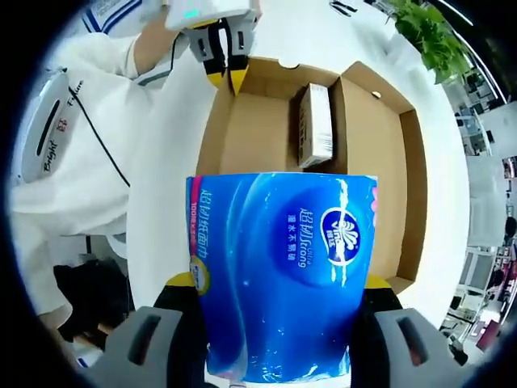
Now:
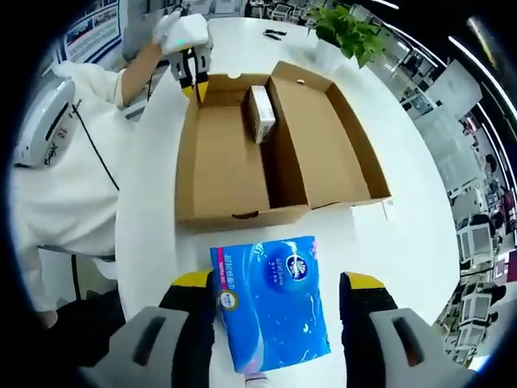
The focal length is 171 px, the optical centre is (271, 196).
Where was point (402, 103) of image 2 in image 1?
[456, 119]
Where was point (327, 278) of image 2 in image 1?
hidden
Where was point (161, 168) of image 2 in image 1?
[177, 176]
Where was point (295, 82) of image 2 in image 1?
[369, 92]
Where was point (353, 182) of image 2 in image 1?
[388, 256]
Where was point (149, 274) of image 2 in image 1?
[160, 285]
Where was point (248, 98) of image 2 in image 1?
[302, 96]
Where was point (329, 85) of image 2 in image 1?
[409, 109]
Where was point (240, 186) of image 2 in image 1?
hidden
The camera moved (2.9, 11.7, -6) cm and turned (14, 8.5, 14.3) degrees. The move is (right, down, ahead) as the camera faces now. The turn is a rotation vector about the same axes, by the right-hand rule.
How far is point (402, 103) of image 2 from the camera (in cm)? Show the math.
Match in image 1: (456, 119)
Lens distortion: too large to triangulate
Depth ~ 249.7 cm
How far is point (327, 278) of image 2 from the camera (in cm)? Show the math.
Match in image 1: hidden, so can't triangulate
Depth ~ 26.4 cm
